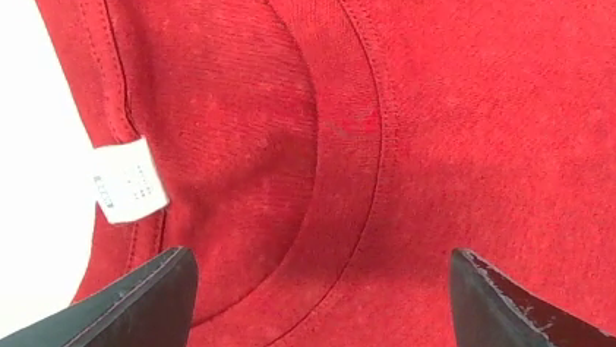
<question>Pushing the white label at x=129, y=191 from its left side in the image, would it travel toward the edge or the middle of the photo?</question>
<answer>the middle</answer>
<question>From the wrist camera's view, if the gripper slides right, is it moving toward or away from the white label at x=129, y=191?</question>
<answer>away from</answer>
